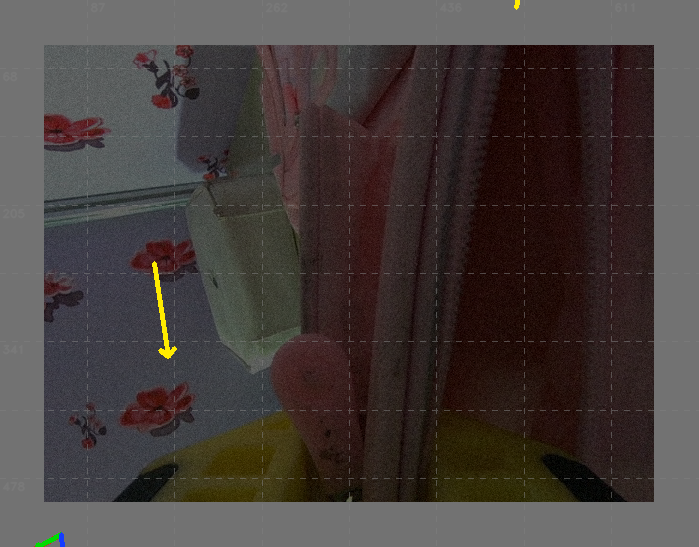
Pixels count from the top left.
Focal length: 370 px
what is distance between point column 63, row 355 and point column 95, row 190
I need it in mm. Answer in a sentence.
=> The estimated distance from point column 95, row 190 to point column 63, row 355 is 285 millimetres.
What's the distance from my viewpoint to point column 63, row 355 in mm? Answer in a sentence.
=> Point column 63, row 355 sits 610 millimetres from the camera.
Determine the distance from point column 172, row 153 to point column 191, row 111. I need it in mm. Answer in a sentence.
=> The Euclidean distance from point column 172, row 153 to point column 191, row 111 measures 114 millimetres.
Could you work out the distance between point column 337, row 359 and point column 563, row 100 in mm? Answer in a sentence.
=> A straight line from point column 337, row 359 to point column 563, row 100 would be 76 millimetres long.
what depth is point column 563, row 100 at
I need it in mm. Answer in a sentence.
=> The image puts point column 563, row 100 at a depth of 83 millimetres.
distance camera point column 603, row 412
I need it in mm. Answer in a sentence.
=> From where the picture was taken, point column 603, row 412 is about 91 millimetres away.
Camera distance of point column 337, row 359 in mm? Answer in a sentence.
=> Point column 337, row 359 is at a depth of 67 millimetres.
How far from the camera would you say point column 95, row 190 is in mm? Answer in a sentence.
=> The distance from the camera to point column 95, row 190 comes out to 643 millimetres.
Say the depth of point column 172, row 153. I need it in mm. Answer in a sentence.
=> Point column 172, row 153 has a depth from the camera of 617 millimetres.
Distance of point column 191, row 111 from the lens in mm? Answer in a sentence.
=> Seen from the camera, point column 191, row 111 lies at a depth of 533 millimetres.
